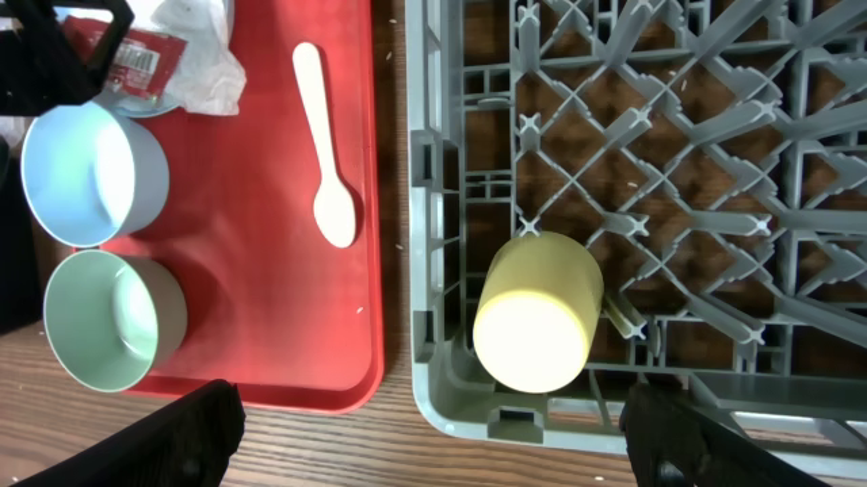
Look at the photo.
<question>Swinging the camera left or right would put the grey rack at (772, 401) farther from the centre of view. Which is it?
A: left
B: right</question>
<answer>A: left</answer>
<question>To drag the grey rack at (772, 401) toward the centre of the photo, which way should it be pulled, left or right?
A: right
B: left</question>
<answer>B: left</answer>
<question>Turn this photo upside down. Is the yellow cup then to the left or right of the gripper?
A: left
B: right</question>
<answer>A: left</answer>
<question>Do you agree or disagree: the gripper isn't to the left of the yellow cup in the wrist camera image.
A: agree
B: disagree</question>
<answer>B: disagree</answer>
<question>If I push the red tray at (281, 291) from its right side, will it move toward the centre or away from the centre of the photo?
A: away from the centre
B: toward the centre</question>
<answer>A: away from the centre</answer>
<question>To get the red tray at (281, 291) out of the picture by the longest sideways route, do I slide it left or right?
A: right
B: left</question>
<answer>A: right</answer>
